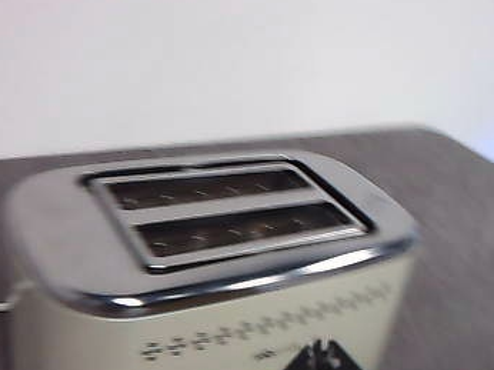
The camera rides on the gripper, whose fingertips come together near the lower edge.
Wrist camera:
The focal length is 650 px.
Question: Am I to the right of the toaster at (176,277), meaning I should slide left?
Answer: yes

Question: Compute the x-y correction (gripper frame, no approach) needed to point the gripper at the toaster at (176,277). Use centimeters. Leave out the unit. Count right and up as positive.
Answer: [-7.6, -6.9]

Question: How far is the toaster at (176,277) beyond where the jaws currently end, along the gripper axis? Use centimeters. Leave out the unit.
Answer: 19.3

